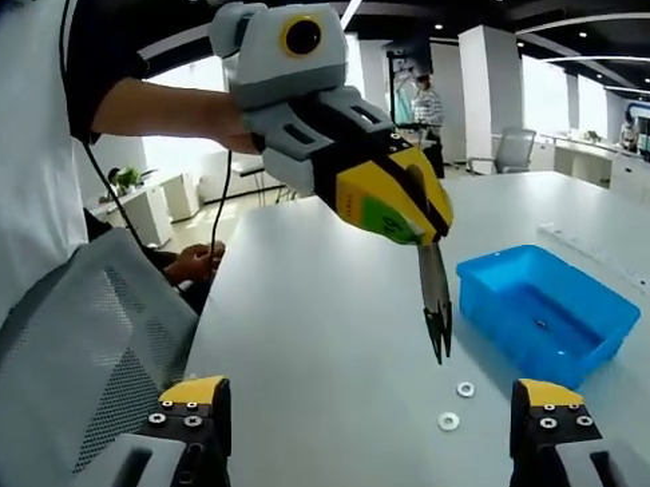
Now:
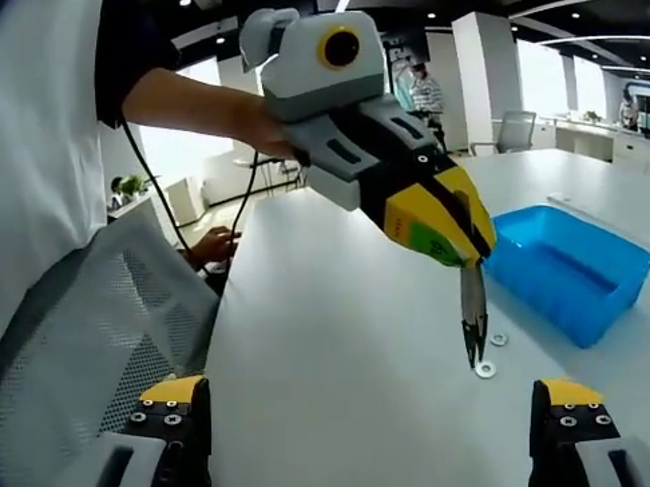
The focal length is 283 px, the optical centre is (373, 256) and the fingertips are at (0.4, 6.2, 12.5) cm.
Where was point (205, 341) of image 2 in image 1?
[182, 362]
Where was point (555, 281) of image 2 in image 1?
[532, 332]
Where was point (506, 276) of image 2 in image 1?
[483, 320]
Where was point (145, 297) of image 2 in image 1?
[127, 314]
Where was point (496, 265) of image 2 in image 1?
[474, 309]
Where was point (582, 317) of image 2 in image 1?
[556, 372]
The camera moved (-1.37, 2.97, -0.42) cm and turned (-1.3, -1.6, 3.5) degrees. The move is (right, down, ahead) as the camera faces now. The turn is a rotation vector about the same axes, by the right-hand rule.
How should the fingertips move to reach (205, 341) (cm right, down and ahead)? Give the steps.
In image 1: (182, 362)
Lens distortion: too large to triangulate
Estimated depth ≈ 26.3 cm
Right of the camera ≈ -18.6 cm
Down from the camera ≈ 9.5 cm
Offset = (right, down, depth) - fingertips = (-18.6, 9.5, 26.3) - (0.4, 6.2, 12.5) = (-19.0, 3.3, 13.8) cm
Between the fingers? no
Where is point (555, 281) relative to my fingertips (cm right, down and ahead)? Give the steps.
In image 1: (532, 332)
Lens distortion: too large to triangulate
Estimated depth ≈ 19.1 cm
Right of the camera ≈ 14.5 cm
Down from the camera ≈ 2.0 cm
Offset = (right, down, depth) - fingertips = (14.5, 2.0, 19.1) - (0.4, 6.2, 12.5) = (14.1, -4.2, 6.6) cm
Between the fingers? no
